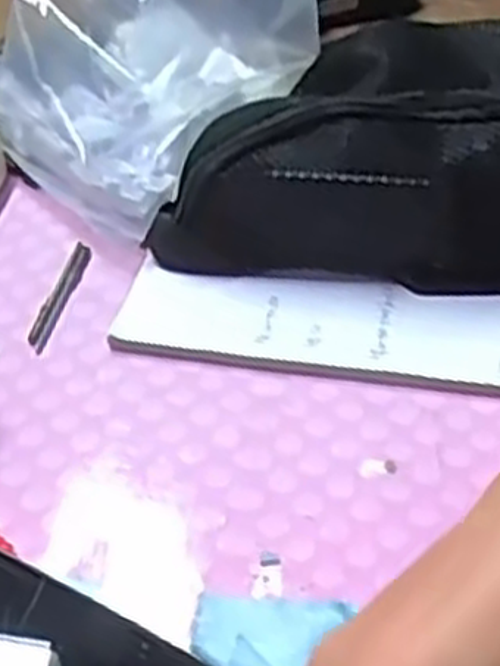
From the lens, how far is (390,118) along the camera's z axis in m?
0.51

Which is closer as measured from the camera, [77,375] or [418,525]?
[418,525]

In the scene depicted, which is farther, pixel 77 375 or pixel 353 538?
pixel 77 375

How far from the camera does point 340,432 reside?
46.7 centimetres

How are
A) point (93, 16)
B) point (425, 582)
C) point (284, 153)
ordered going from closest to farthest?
point (425, 582)
point (284, 153)
point (93, 16)

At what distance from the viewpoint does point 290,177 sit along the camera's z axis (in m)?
0.53

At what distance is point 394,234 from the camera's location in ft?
1.71

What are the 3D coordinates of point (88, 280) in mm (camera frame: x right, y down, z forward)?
(-82, -26, 564)

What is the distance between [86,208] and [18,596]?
0.31m

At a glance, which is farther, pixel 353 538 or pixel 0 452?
pixel 0 452

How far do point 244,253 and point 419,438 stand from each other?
0.14 metres

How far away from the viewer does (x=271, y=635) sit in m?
0.38

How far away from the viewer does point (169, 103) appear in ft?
2.15

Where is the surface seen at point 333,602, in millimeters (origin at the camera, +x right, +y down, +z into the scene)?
(30, 98, 390)

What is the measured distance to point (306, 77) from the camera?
59.3 centimetres

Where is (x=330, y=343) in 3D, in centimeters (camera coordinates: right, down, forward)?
(3.7, 0.5, 50.5)

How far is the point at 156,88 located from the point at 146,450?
275 millimetres

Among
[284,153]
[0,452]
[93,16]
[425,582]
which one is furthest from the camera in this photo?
[93,16]

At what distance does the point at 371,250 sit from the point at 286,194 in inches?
1.93

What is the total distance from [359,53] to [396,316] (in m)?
0.15

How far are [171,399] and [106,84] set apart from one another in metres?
0.26

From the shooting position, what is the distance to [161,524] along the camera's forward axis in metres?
0.43

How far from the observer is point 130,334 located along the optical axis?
0.52 metres
